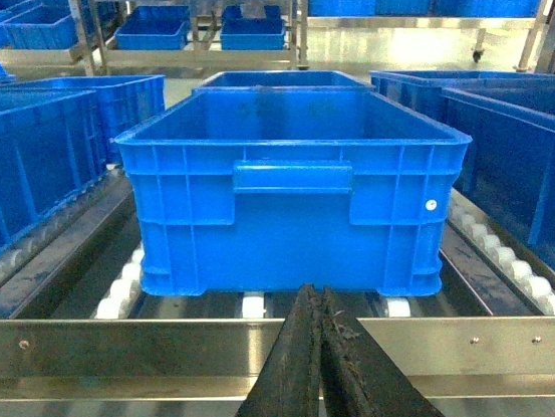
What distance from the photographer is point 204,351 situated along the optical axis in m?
0.37

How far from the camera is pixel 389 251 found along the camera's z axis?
0.39 metres

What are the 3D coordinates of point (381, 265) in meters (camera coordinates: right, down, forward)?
(0.104, 0.057, 0.401)

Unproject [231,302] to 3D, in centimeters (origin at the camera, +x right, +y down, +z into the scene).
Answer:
(-4.9, 10.1, 43.1)

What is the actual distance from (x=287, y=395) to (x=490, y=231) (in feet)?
2.09

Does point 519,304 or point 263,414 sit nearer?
point 263,414

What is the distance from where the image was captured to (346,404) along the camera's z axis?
75 mm

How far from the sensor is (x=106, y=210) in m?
0.59

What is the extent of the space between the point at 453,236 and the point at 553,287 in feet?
0.40

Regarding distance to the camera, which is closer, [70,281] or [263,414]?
[263,414]

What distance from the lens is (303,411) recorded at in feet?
0.20

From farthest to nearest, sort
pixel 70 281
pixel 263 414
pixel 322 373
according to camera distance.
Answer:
pixel 70 281, pixel 322 373, pixel 263 414

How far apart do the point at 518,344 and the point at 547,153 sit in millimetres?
233

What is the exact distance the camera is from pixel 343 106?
0.75m

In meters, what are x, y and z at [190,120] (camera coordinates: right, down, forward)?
(-0.135, -0.137, 0.624)

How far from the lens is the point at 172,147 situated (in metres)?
0.35

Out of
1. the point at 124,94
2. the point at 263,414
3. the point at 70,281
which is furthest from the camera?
the point at 124,94

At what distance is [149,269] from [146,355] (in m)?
0.08

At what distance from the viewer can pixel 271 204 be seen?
0.37 m

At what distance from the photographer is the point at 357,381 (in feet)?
0.23

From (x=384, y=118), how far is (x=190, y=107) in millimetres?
303

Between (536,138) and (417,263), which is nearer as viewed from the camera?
(417,263)

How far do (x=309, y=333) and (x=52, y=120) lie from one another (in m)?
0.66
